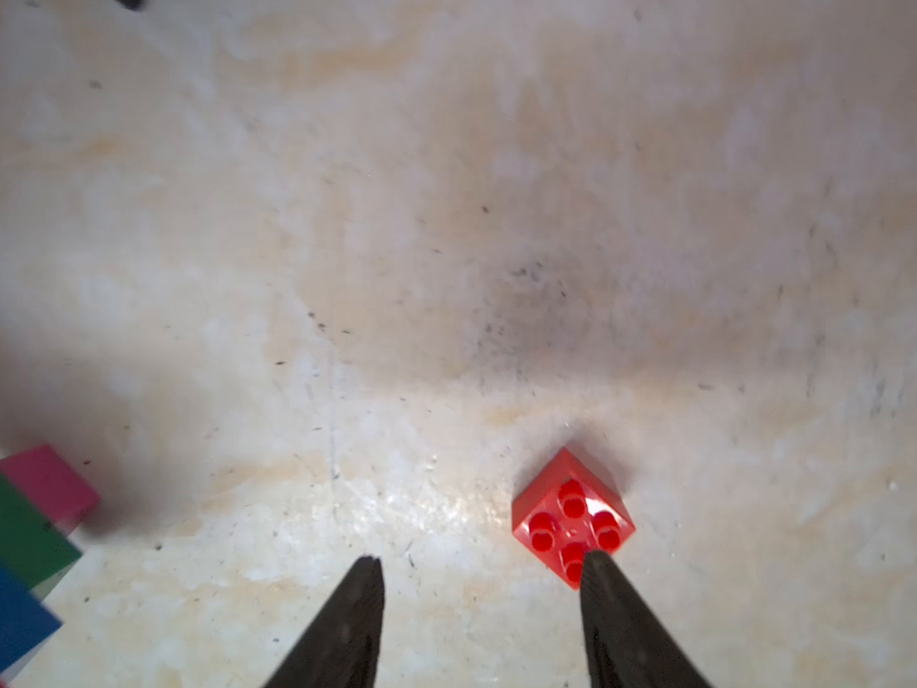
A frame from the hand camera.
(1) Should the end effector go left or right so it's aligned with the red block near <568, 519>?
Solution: right
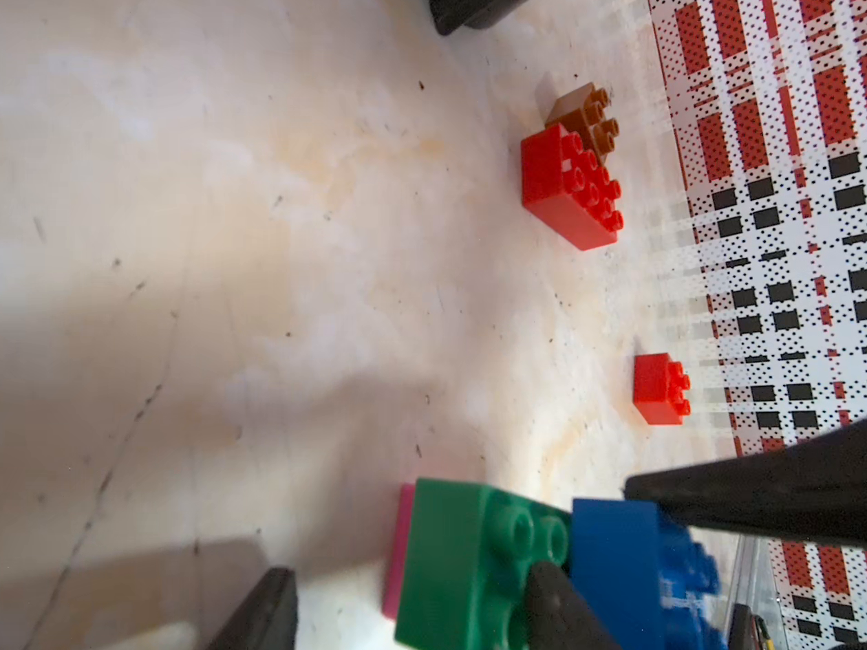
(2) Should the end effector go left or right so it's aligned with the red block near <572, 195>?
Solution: right
